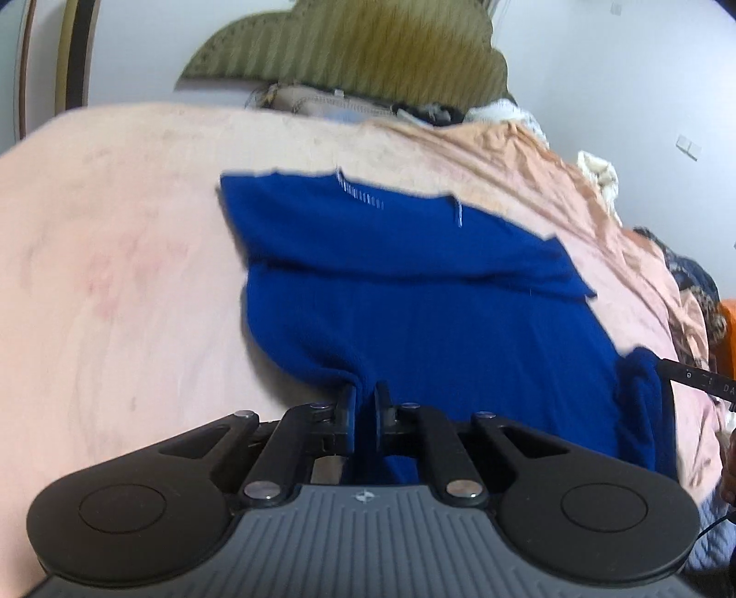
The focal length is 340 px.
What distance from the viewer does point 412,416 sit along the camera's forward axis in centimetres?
9.9

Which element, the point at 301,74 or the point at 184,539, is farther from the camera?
the point at 301,74

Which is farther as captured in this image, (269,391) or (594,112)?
(594,112)

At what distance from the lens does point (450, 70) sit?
149.8 centimetres

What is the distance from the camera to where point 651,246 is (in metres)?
0.626

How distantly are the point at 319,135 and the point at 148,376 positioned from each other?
1.784ft

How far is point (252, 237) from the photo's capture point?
0.854ft

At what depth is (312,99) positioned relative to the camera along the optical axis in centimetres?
103.6

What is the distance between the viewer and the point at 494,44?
1.492m

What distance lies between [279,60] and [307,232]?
1298 mm

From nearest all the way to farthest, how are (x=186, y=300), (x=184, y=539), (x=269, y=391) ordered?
1. (x=184, y=539)
2. (x=269, y=391)
3. (x=186, y=300)

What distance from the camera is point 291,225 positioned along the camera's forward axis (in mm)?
290

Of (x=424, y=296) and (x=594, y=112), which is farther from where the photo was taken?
(x=594, y=112)

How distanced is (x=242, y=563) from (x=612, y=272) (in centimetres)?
70.5

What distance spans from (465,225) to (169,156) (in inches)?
15.52

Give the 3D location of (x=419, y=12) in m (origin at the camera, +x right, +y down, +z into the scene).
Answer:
(0.267, -1.399, 1.181)

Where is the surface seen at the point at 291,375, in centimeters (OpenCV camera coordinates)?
(-3.9, 3.7, 18.0)

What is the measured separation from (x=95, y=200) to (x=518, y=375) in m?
0.408

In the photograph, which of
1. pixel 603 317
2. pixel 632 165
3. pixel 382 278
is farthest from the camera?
pixel 632 165

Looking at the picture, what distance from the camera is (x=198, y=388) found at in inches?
6.47

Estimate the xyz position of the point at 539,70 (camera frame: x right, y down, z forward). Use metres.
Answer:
(1.229, -1.645, 1.750)

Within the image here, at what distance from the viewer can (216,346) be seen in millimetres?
187

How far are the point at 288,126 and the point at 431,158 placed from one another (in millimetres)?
299
